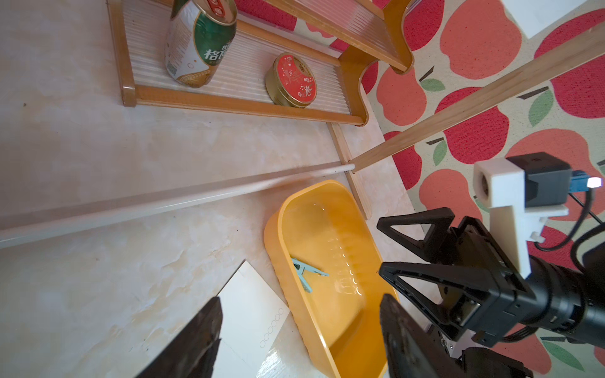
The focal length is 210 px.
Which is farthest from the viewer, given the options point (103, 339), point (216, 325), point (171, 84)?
point (171, 84)

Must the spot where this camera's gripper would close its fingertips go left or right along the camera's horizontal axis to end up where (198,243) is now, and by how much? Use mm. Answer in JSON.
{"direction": "left", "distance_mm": 119}

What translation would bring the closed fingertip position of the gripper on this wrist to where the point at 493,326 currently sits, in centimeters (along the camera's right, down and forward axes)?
(14.6, 4.8, 6.2)

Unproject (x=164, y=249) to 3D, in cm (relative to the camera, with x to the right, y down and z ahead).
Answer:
(-14.6, 6.6, 23.1)

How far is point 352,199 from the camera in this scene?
1.129 ft

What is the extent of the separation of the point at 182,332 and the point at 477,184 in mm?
227

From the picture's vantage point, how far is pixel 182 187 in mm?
261

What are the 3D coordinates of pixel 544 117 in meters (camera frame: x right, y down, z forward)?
(0.527, -0.137, 0.453)

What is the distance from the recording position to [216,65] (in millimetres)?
273

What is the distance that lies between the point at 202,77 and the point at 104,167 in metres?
0.152

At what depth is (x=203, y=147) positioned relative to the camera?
0.295 m

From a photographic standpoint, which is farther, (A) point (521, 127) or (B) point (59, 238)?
(A) point (521, 127)

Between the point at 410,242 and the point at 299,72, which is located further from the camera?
the point at 299,72

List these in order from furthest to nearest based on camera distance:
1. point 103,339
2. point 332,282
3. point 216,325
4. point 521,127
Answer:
point 521,127
point 332,282
point 103,339
point 216,325

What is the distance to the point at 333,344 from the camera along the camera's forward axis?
1.022 ft

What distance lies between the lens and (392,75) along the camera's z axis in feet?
2.208

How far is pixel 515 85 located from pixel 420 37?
454 millimetres

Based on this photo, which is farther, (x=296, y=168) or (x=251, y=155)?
(x=296, y=168)

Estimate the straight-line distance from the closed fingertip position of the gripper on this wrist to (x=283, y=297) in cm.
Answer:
21.9

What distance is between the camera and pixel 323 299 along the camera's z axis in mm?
325

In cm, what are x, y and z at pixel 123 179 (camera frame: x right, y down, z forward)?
(-19.0, -0.6, 22.9)

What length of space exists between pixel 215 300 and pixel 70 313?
0.620 feet

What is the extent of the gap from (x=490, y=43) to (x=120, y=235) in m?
0.783

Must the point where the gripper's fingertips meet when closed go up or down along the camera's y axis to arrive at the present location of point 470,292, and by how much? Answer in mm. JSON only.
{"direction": "down", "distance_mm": 30}

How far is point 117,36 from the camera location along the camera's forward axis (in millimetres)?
234

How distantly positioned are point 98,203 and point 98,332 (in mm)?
110

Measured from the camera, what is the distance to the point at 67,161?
0.207 meters
